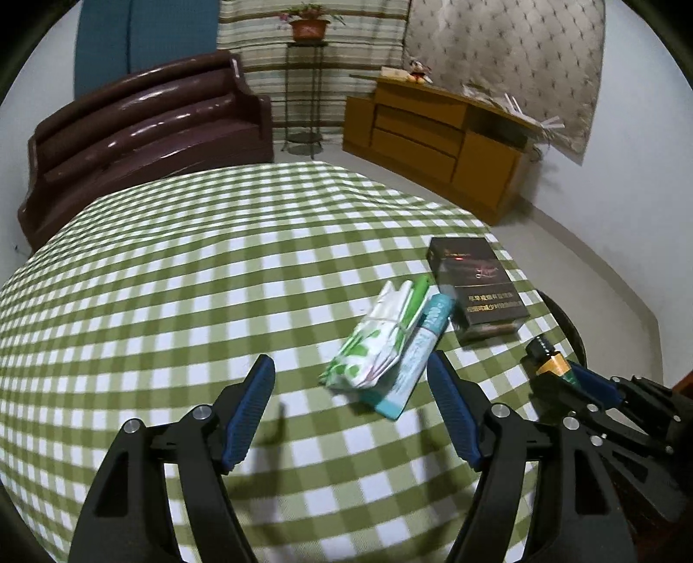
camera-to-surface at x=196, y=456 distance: 2.1 inches
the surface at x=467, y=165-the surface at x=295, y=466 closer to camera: The surface at x=295, y=466
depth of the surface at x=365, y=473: 4.4 inches
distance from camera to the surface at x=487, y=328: 6.3 inches
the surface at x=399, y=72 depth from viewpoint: 52.5 inches
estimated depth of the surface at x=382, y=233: 9.2 inches
